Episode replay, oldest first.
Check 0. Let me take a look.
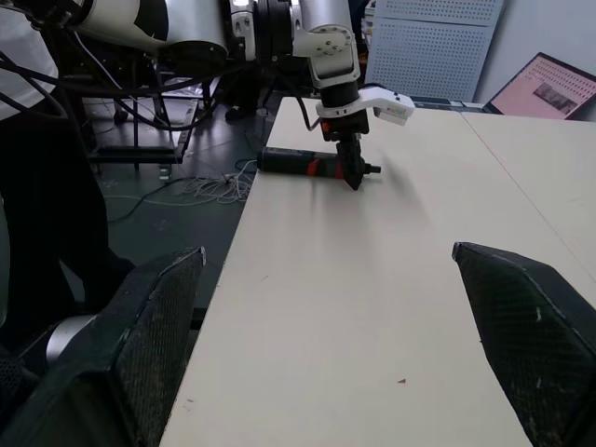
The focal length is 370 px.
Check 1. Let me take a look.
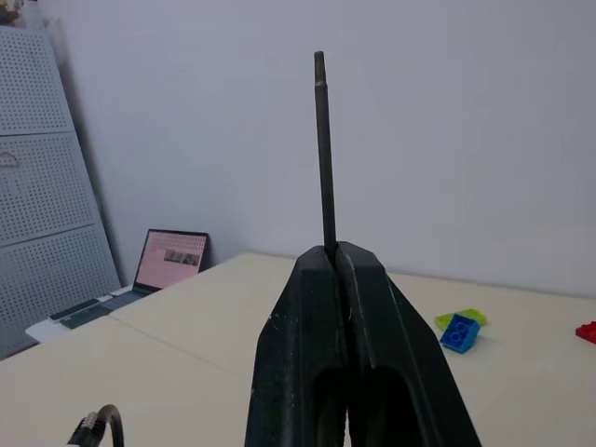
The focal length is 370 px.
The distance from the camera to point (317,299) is 3 inches.
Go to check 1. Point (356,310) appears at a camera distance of 3 inches.
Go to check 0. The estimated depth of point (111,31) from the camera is 12 inches.
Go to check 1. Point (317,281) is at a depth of 3 inches.
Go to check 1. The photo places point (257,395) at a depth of 2 inches.
